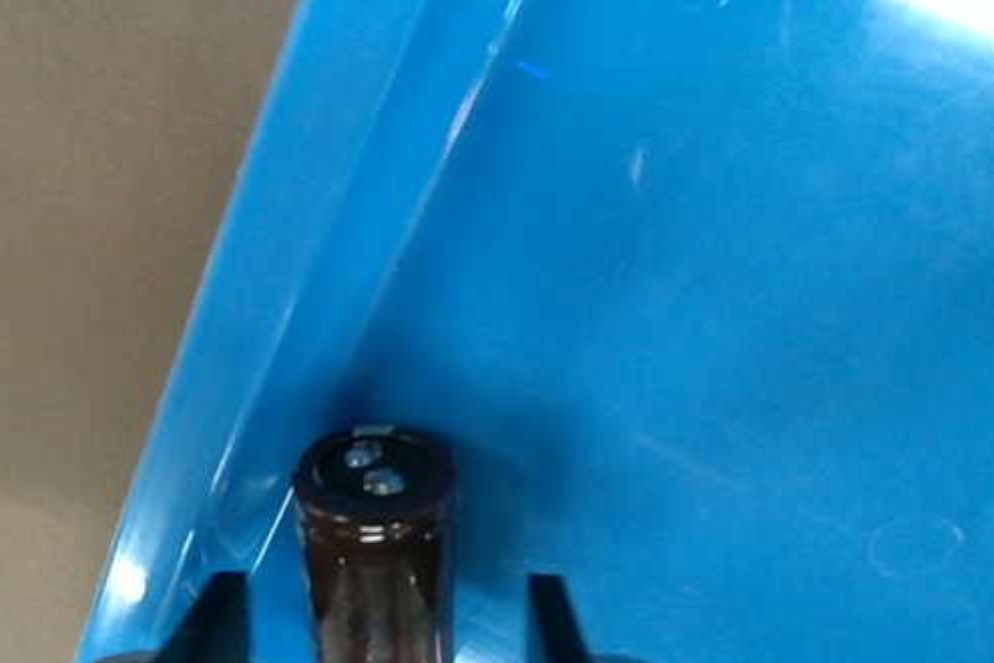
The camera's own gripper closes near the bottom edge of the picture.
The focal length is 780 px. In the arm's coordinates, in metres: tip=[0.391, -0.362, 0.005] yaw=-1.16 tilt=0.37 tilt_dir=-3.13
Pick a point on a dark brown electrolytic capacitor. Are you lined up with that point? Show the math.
Dark brown electrolytic capacitor: at (378, 607)
Where the gripper would land: (385, 638)
Offset right in the image ≈ 0.006 m
Offset up in the image ≈ 0.031 m
Image right, in the arm's axes = (cos(yaw), sin(yaw)) = (cos(-1.16), sin(-1.16)) = (0.399, -0.917)
Image up, in the arm's axes = (-sin(yaw), cos(yaw)) = (0.917, 0.399)
Move = offset right × image right + offset up × image up = 0.006 × (0.399, -0.917) + 0.031 × (0.917, 0.399) = (0.031, 0.007) m
Goal = tip + move = (0.391, -0.362) + (0.031, 0.007) = (0.422, -0.355) m
Distance to move = √(0.031² + 0.007²) = 0.032 m
Lined up (within 0.02 m)? 0.032 ≥ 0.02, so no
